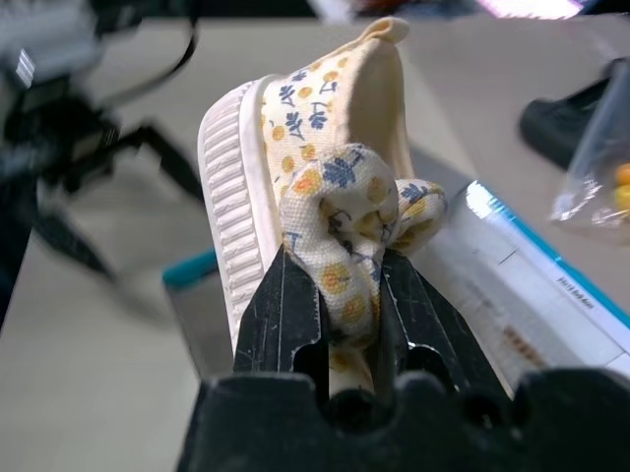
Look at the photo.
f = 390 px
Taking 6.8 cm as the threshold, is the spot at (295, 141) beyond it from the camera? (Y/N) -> Y
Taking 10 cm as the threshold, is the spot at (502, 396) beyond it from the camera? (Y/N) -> N
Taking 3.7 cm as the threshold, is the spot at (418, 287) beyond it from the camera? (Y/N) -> Y
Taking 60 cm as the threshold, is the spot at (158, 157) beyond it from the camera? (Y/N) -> N
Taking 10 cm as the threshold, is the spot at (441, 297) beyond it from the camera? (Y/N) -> N
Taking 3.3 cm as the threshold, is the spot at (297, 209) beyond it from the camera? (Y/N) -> Y
